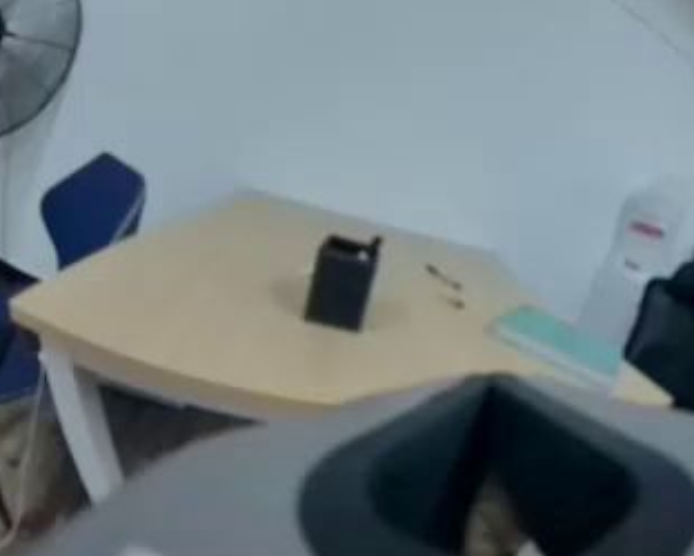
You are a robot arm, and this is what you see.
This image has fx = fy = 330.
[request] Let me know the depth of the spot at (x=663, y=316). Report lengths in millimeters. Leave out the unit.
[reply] 852
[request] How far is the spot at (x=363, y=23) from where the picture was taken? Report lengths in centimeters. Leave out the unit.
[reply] 101.1
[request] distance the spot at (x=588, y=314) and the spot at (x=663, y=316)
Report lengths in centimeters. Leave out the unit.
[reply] 53.3
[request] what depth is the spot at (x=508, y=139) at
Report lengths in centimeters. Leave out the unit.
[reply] 113.1
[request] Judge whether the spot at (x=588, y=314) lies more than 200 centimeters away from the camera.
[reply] no
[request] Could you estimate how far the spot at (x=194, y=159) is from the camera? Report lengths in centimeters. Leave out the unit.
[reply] 122.5
